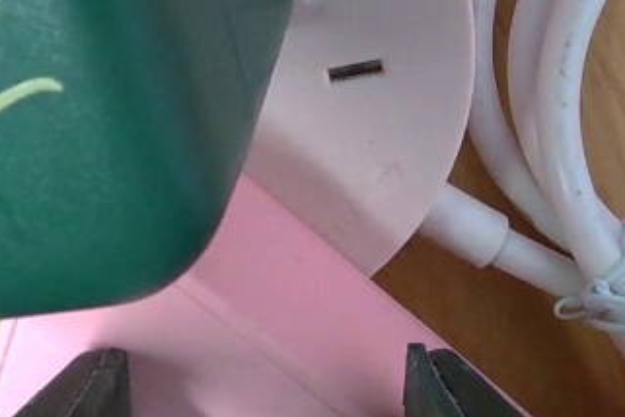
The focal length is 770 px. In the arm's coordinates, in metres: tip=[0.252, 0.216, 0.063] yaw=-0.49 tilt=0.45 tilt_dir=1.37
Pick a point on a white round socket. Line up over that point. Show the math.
White round socket: pixel (368, 100)
Spot straight below the gripper: (269, 380)
Gap right in the picture ≈ 0.012 m
Gap up in the picture ≈ 0.036 m
Picture right, in the arm's axes = (cos(yaw), sin(yaw)) = (cos(-0.49), sin(-0.49)) = (0.882, -0.471)
Picture up, in the arm's axes = (-sin(yaw), cos(yaw)) = (0.471, 0.882)
Move = gap right * picture right + gap up * picture up = 0.012 * (0.882, -0.471) + 0.036 * (0.471, 0.882) = (0.028, 0.026) m
Goal = tip + move = (0.252, 0.216) + (0.028, 0.026) = (0.280, 0.242) m
Distance to move = sqrt(0.028^2 + 0.026^2) = 0.038 m
Lined up before moving (within 0.02 m)? 0.038 >= 0.02, so no
